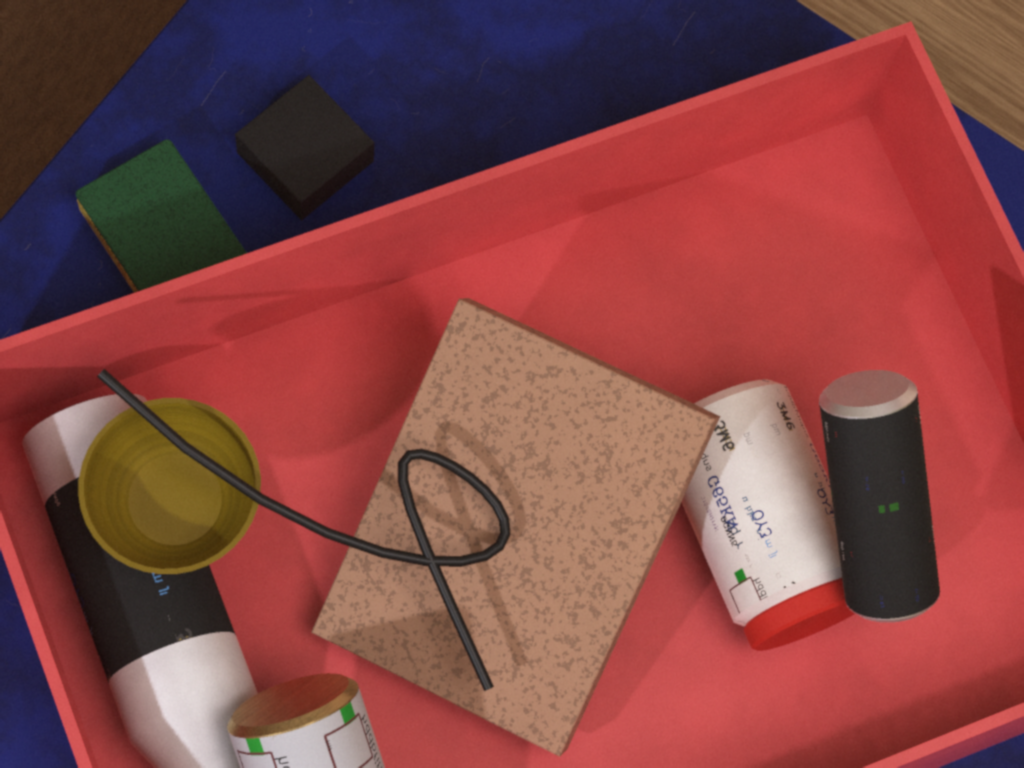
How far do you reckon the box at (305, 147) is from the jar at (767, 517)? Tell me briefly.
=> Looks like 0.37 m.
How far away does pixel (960, 327) sit from the point where this was shot? Tell me briefly.
=> 1.60 m, roughly.
Pixel (463, 670) to the can at (880, 495), how far? Tell me briefly.
=> Straight line: 0.26 m.
What's the range from the camera to the box at (305, 147)? Tell me briefly.
=> The camera is 1.58 m from the box at (305, 147).
How far does the camera sit from the can at (880, 495)? Tell me briefly.
=> Roughly 1.39 m.
Depth to the jar at (767, 517), please. Tell me briefly.
=> Looks like 1.47 m.
Tell me how far into the scene pixel (726, 425) sits, measured from the camera. Tell me briefly.
=> 1.48 m.
How far is pixel (70, 328) from where the picture was taken? Tell me briefly.
=> Depth: 1.44 m.
